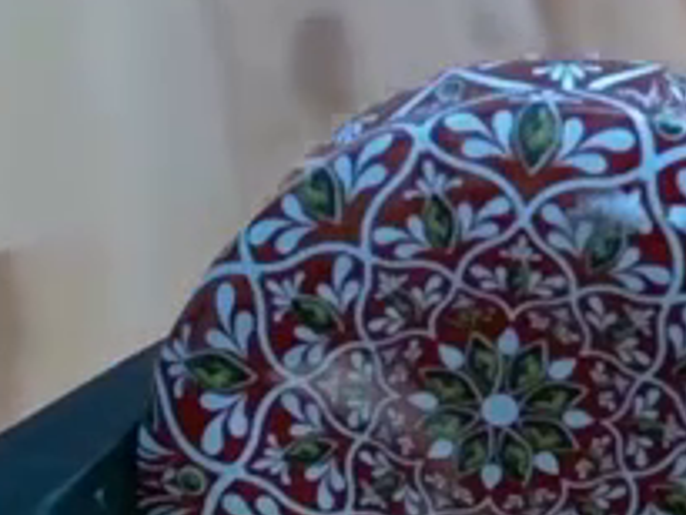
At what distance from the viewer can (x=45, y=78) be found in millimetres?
338

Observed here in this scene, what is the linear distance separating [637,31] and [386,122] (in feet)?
0.828

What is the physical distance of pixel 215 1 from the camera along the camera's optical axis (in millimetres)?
334

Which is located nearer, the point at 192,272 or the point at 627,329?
the point at 627,329

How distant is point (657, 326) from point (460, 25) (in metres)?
0.257

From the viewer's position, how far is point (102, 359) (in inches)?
12.63

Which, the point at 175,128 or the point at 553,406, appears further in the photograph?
the point at 175,128

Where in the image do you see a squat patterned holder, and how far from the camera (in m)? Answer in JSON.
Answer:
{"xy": [577, 429], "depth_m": 0.076}

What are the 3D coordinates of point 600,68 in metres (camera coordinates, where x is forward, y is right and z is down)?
(0.079, 0.019, -0.014)

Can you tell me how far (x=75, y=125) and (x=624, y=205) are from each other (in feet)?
0.923

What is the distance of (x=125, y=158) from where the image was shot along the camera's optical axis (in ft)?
1.082

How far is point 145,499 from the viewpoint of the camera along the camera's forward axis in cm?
8.5

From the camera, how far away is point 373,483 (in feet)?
0.263

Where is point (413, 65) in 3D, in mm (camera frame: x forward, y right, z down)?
(320, 21, -57)

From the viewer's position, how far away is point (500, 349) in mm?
77

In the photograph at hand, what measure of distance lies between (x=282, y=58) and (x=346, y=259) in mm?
257

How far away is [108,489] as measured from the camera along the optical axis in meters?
0.079

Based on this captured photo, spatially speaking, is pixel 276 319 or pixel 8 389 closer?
pixel 276 319
